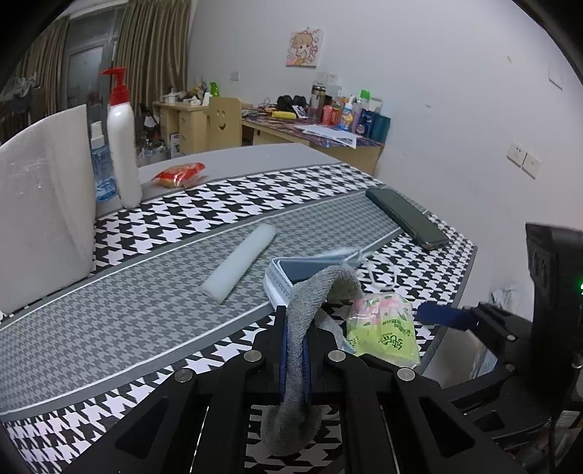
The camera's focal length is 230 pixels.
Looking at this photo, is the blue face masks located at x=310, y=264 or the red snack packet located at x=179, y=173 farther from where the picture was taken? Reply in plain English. The farther one is the red snack packet.
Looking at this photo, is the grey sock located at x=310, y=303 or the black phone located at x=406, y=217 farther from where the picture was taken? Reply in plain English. The farther one is the black phone.
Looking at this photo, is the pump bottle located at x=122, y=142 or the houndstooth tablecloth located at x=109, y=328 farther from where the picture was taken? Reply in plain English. The farther one is the pump bottle.
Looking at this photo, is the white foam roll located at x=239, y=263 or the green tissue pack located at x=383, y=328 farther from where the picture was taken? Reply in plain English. The farther one is the white foam roll.
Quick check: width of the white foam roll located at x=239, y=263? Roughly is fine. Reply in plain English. Close to 2 cm.
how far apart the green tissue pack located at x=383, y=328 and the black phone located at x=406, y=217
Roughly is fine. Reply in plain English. About 24 cm.
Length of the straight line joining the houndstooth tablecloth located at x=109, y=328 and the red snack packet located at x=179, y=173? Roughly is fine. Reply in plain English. Straight line: 25 cm.
